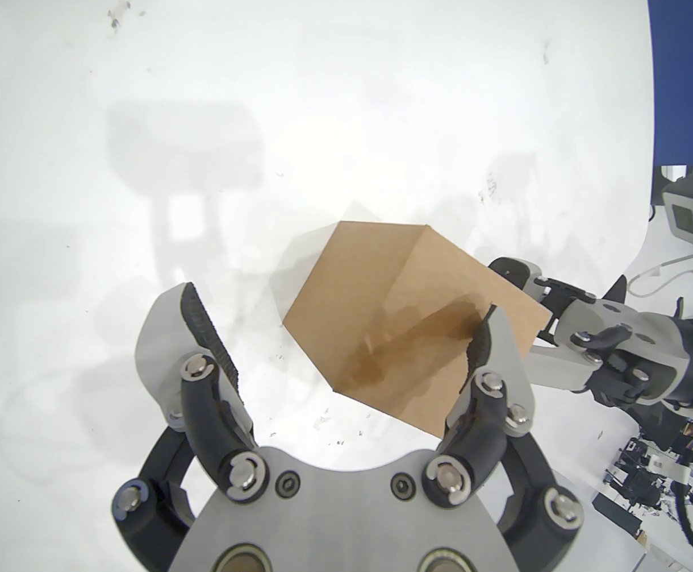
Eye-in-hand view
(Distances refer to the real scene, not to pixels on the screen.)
Q: how far point (436, 390) from point (428, 101)
Reply in plain English.
A: Looks like 7.6 in.
Q: Give the depth of point (436, 390) relative to the camera. Reply in plain English.
A: About 4.9 in from the camera.
Q: How much extra depth does point (428, 101) have over point (72, 249)? Reply in plain English.
A: Point (428, 101) sits 2.9 in further back.
Q: Please determine whether point (185, 216) is closer to the camera than point (461, 460). Return a boolean.
A: false
